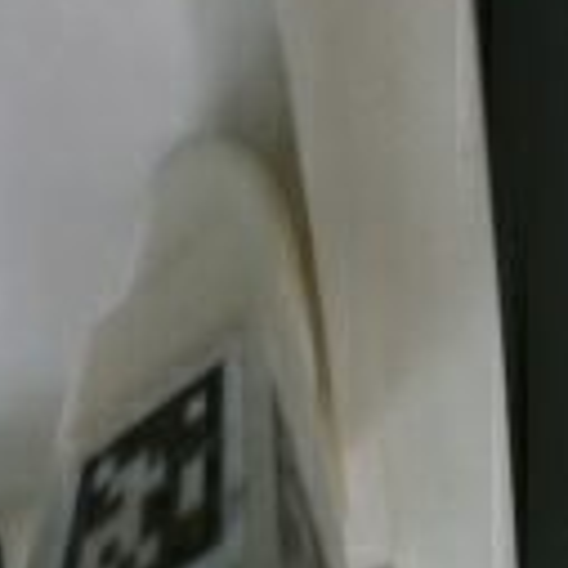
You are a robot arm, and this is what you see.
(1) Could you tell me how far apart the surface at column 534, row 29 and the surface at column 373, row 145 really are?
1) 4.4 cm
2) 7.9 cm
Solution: 1
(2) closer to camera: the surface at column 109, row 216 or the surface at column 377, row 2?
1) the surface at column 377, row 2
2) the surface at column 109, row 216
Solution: 1
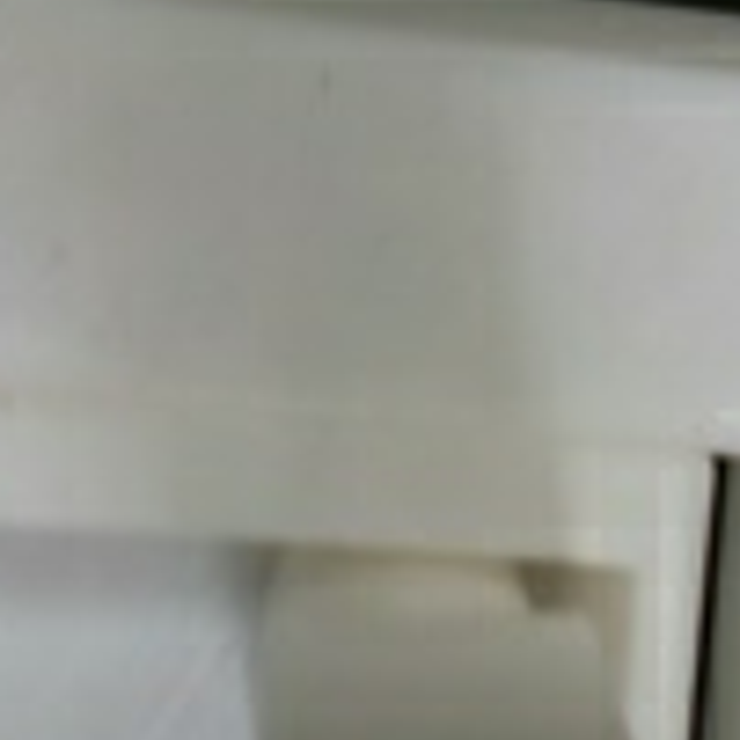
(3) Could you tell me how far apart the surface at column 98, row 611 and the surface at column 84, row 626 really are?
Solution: 0.2 cm
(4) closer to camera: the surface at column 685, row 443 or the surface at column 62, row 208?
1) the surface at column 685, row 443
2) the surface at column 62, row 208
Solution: 2
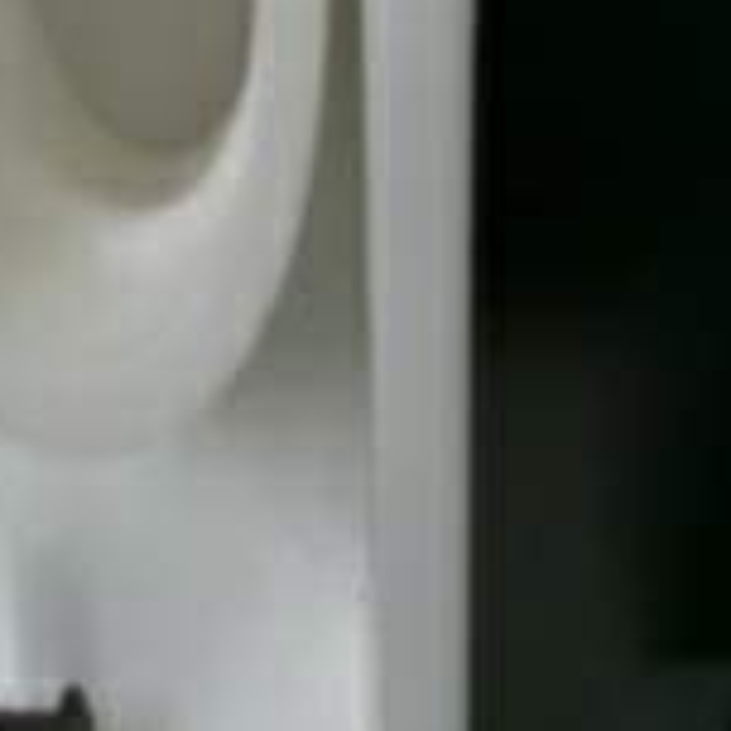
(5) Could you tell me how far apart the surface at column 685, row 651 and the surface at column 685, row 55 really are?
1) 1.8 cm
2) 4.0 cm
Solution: 2
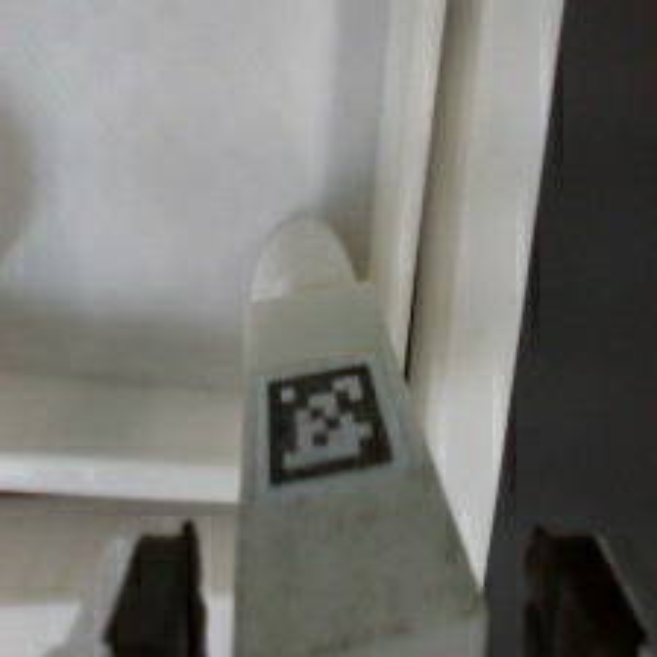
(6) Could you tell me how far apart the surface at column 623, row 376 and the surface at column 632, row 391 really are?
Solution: 0.6 cm
